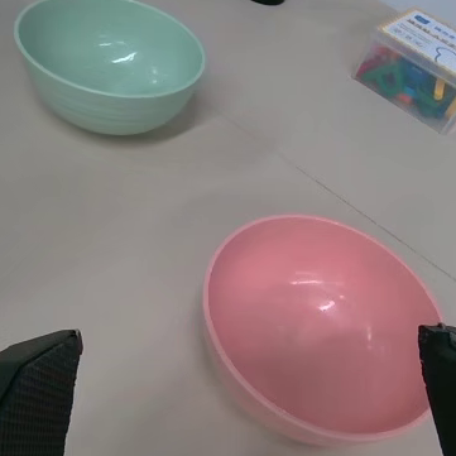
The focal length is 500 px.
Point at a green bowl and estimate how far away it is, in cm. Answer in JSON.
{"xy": [115, 65], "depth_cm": 40.3}
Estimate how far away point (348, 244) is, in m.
0.30
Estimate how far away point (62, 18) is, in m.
0.37
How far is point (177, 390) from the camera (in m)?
0.27
